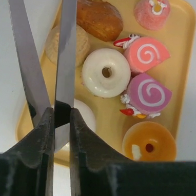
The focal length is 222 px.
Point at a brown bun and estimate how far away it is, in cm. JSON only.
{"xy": [101, 18], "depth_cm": 32.9}
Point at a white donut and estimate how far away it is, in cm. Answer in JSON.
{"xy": [106, 72], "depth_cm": 32.4}
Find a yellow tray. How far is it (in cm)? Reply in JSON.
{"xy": [182, 66], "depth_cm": 35.0}
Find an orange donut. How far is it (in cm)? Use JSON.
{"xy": [148, 143], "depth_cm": 29.2}
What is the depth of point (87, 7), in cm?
33.7
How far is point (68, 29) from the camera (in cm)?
13.9
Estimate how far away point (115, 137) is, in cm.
31.5
